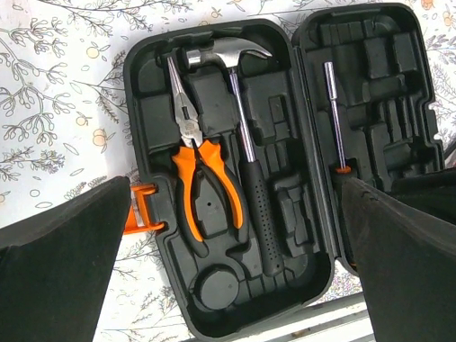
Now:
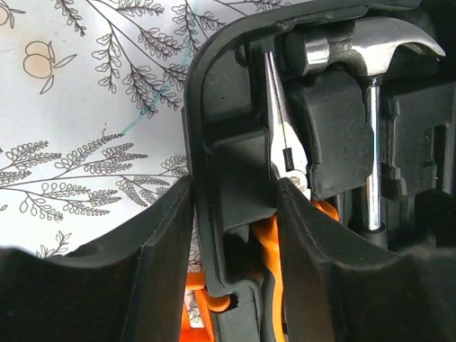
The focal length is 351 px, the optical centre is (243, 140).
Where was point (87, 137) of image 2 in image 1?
[124, 171]
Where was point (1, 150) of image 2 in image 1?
[85, 183]
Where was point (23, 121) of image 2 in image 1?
[94, 167]
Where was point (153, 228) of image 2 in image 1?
on the gripper
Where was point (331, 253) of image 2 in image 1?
on the gripper
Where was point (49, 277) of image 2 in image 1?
on the gripper
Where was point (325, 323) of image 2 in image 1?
on the gripper
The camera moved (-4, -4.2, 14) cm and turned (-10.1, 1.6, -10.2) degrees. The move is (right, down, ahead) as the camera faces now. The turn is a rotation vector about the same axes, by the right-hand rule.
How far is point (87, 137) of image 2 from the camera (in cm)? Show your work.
Match in image 1: (124, 171)
Lens distortion: small
Corrected for the turn = (124, 171) rotated by (10.1, -1.6, 10.2) degrees = (114, 86)
Parallax in y = 86 - 137 = -51 px
Pixels from centre = 86 - 140 = -54 px
Depth = (focal length × move down - pixels from centre × move ahead) / parallax = (351 × (-4.2) - (-54) × 14) / (-51) = (-1474.2 - (-756)) / (-51) = -718.2 / (-51) = 14.1 cm
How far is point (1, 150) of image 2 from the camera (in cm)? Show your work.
Match in image 1: (85, 183)
Lens distortion: small
Corrected for the turn = (85, 183) rotated by (10.1, -1.6, 10.2) degrees = (73, 91)
Parallax in x = 73 - 1 = 72 px
Pixels from centre = 73 - 243 = -170 px
Depth = (focal length × move right - pixels from centre × move ahead) / parallax = (351 × (-4) - (-170) × 14) / 72 = (-1404 - (-2380)) / 72 = 976 / 72 = 13.6 cm
